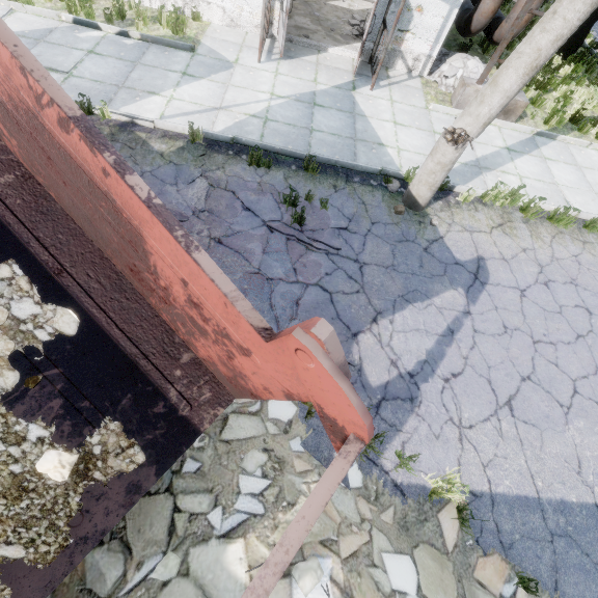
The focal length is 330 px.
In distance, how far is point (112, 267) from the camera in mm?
2537

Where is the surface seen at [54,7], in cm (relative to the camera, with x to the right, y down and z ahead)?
(-583, -694, 762)

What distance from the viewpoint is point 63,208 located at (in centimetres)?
246

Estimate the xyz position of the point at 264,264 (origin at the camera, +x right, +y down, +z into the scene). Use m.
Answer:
(-0.54, -0.54, 5.11)

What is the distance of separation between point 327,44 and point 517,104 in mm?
5345

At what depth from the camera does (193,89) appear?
277 inches

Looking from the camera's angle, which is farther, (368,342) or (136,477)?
(368,342)

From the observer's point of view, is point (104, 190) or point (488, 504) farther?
point (488, 504)

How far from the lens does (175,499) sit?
3.20 m

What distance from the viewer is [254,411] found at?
3976 millimetres

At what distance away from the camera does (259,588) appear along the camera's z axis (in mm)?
1074

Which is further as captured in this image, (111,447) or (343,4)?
(343,4)

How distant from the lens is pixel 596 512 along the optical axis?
4266 mm

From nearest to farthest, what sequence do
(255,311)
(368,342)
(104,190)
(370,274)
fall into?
(255,311) < (104,190) < (368,342) < (370,274)

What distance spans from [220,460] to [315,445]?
112cm

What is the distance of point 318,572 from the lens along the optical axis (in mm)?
2785

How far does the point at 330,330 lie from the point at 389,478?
359 cm

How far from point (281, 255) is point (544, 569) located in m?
4.97

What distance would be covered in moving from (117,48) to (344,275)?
7.42 meters

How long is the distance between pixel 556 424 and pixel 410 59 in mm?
9532

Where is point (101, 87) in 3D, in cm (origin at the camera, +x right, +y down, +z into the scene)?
(-398, -425, 649)

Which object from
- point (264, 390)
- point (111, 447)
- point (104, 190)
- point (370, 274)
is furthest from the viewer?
point (370, 274)

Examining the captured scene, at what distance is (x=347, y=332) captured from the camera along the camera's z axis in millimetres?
4785
